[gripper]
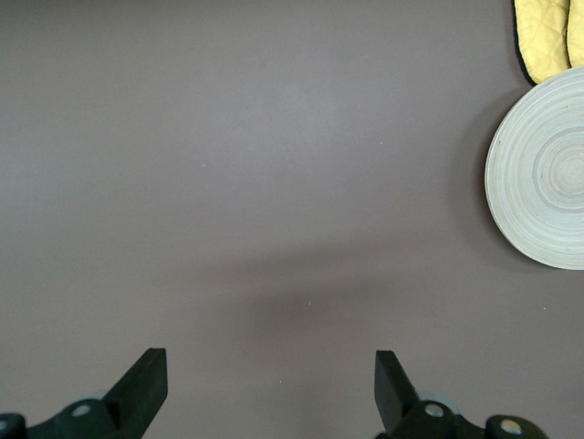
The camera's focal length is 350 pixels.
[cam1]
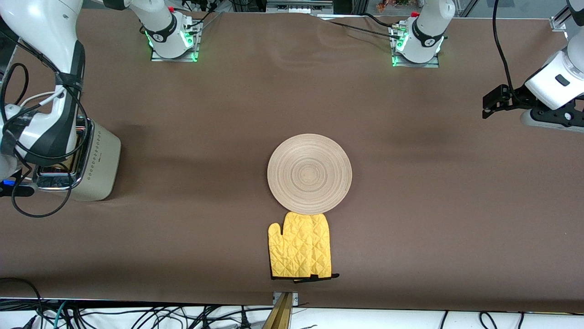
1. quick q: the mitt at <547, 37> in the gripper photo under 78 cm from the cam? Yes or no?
yes
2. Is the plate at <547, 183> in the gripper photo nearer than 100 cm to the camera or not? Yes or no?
yes
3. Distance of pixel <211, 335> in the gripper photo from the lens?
around 59.3 cm
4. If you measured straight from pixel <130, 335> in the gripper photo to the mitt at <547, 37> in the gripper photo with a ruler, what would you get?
around 79.2 cm
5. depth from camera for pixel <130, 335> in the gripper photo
around 59.7 cm
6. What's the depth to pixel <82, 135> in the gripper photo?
around 55.1 cm
